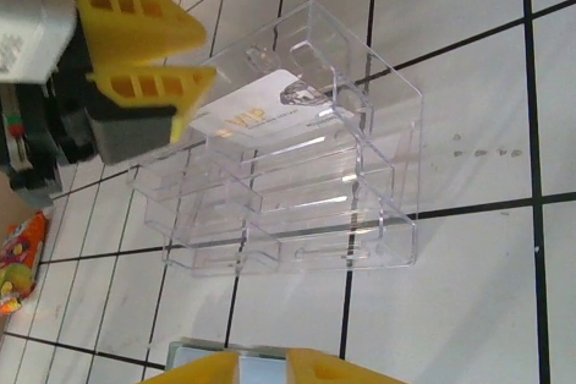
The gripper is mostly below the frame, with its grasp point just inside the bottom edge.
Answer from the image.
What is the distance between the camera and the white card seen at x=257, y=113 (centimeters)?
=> 26.7
